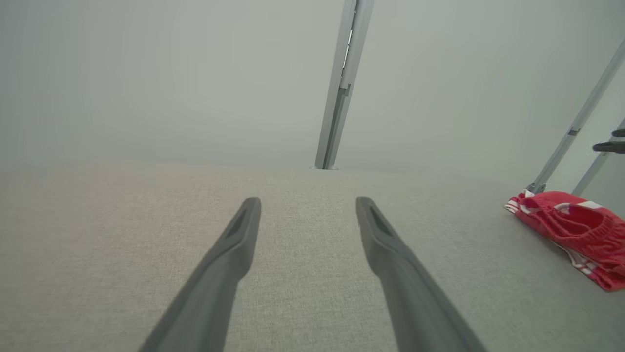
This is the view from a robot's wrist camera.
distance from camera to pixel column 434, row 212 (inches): 14.6
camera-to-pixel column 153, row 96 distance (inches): 21.9
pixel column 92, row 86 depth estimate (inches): 20.4
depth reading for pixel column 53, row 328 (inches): 6.2
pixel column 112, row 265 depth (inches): 8.3
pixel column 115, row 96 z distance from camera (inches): 21.2
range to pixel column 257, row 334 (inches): 7.0
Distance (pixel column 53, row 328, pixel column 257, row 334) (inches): 5.7
